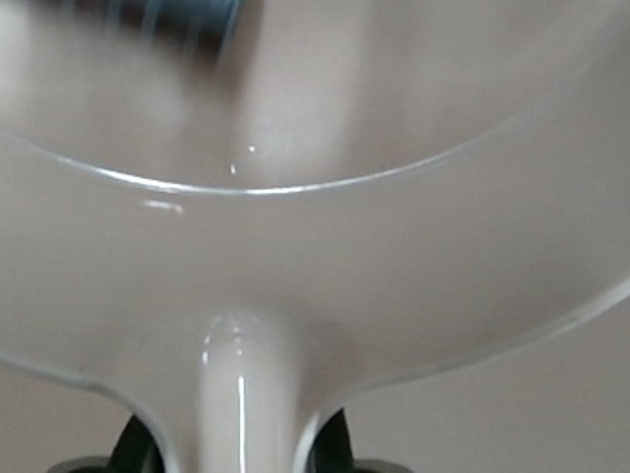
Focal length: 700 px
**How far from the pan @ (240, 237) is pixel (286, 448)? A rough figure will do.**
around 5 centimetres

**How far off is the pan @ (240, 237) from whoever took this picture? A rough figure will do.**
around 17 centimetres

**Based on this photo, what's the distance between pixel (62, 37) and pixel (574, 6)? A rough figure will do.**
around 12 centimetres

**Estimate how far from the lens pixel (574, 6) is. A rough figure will do.**
around 15 centimetres

**Quick one: depth of pixel (286, 448)? A rough figure will do.**
around 13 centimetres

**Determine the distance from pixel (92, 358) to pixel (289, 74). A rough figure will do.**
around 8 centimetres

